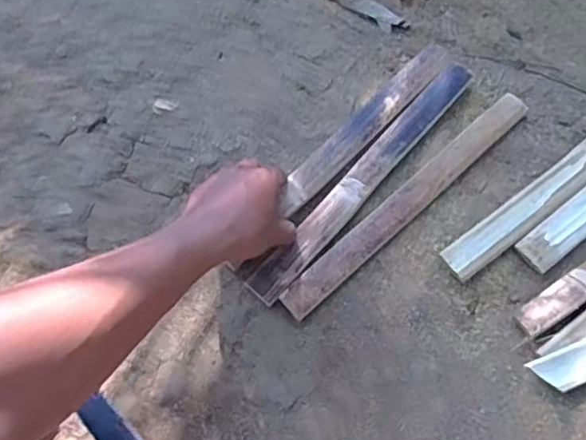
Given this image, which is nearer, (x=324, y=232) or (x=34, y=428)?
(x=34, y=428)

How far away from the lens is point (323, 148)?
663 mm

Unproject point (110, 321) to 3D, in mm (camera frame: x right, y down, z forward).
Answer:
(-108, 60, 375)

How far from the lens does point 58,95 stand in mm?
747

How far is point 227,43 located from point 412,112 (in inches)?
10.13

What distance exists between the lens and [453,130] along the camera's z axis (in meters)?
0.670

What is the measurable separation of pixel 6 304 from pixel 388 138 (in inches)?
16.96

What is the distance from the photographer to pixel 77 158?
2.325 ft

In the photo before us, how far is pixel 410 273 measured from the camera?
0.609 m

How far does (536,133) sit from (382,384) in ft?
1.096

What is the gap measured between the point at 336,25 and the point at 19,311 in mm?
557

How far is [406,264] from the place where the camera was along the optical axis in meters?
0.612

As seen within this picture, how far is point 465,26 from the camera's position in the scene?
0.744 metres

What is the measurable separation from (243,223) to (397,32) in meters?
0.384

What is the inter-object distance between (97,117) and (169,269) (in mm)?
367

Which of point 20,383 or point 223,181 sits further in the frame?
point 223,181

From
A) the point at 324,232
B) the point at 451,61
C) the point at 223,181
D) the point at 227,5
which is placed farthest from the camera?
the point at 227,5

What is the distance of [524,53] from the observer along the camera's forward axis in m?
0.711

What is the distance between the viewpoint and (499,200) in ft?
2.081

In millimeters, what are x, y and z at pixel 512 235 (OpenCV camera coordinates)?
(226, 16, 600)

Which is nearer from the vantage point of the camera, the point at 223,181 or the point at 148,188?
the point at 223,181

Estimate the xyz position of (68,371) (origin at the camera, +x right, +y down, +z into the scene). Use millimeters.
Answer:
(-123, 83, 348)

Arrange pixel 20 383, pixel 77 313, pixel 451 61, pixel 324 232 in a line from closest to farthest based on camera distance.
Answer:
1. pixel 20 383
2. pixel 77 313
3. pixel 324 232
4. pixel 451 61
